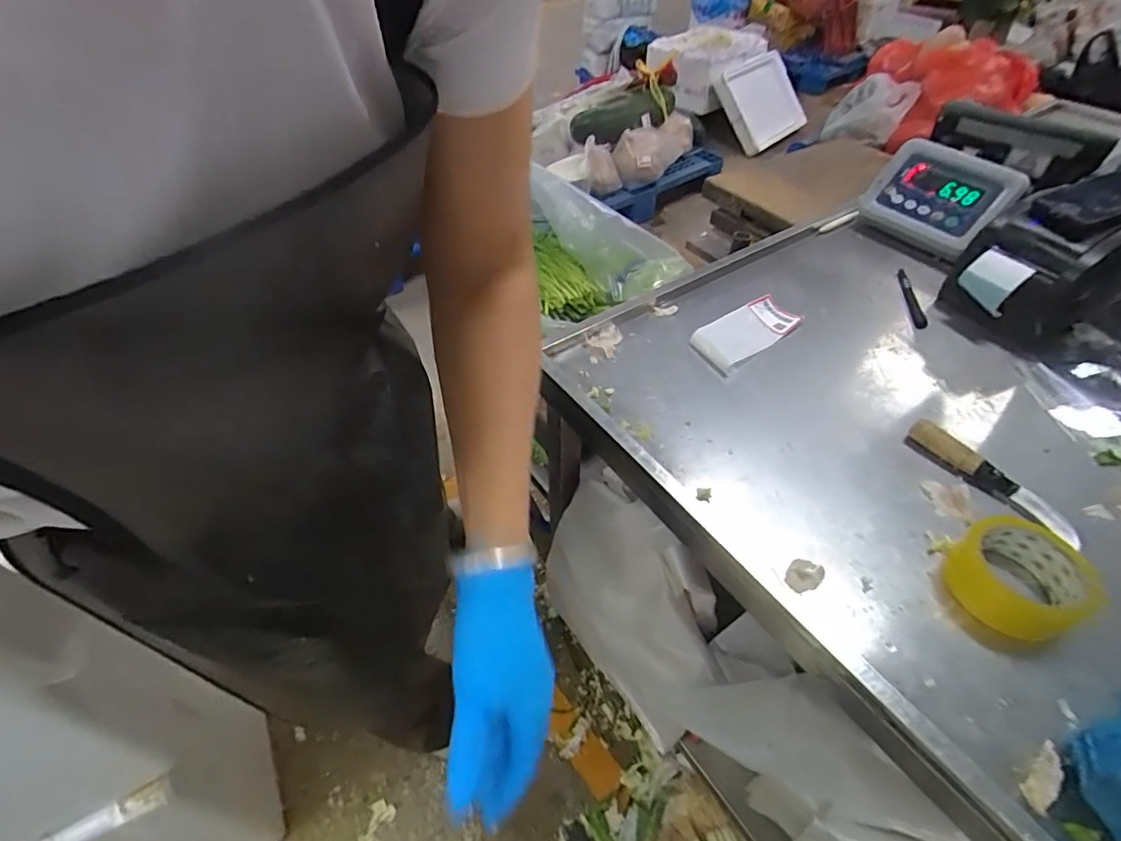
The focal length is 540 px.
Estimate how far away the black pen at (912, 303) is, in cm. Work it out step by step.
Opposite edges: (897, 271), (924, 329)
Physical span parallel to the image plane ≈ 9.3 cm
Span in pixels = sqrt((924 - 897)^2 + (329 - 271)^2) = 64 px
Depth = focal length * physical span / span in pixels = 540 * 9.3 / 64 = 78.5 cm
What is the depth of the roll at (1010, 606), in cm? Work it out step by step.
Opposite edges: (968, 526), (1070, 630)
Physical span parallel to the image plane ≈ 13.1 cm
Span in pixels = sqrt((1070 - 968)^2 + (630 - 526)^2) = 146 px
Depth = focal length * physical span / span in pixels = 540 * 13.1 / 146 = 48.5 cm
